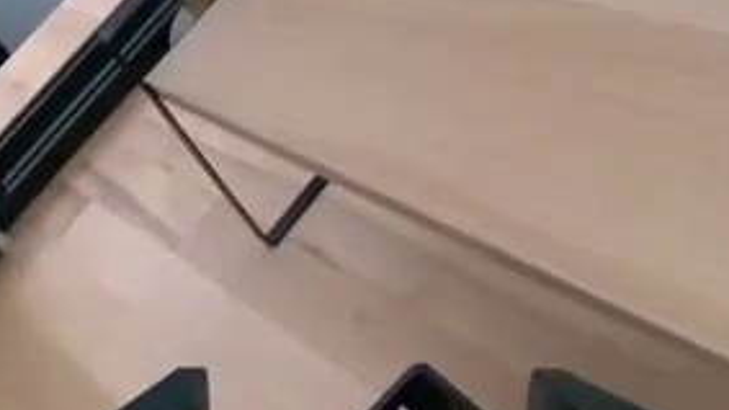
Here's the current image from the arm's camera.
**What's the camera depth reading for the point at (x=155, y=45)? Give it in millimeters.**
Approximately 692 mm

**Could you estimate how far the point at (x=485, y=11) is from the camera? Give it in millimeters.**
Approximately 356 mm

**I want to know how far the point at (x=349, y=246) is from the point at (x=155, y=45). Give it in millimeters.**
Approximately 295 mm

**What's the camera's distance to the point at (x=124, y=217)? Give it in millimeters.**
Approximately 593 mm

**Depth reading at the point at (x=488, y=107)? Give it in millimeters.**
Approximately 325 mm

**With the point at (x=539, y=382) as zero, what's the depth of the point at (x=349, y=246)? Give it in millimeters.**
Approximately 398 mm

**If I'm looking through this camera, how far away is the point at (x=379, y=176)? Give it in millimeters.**
Approximately 325 mm

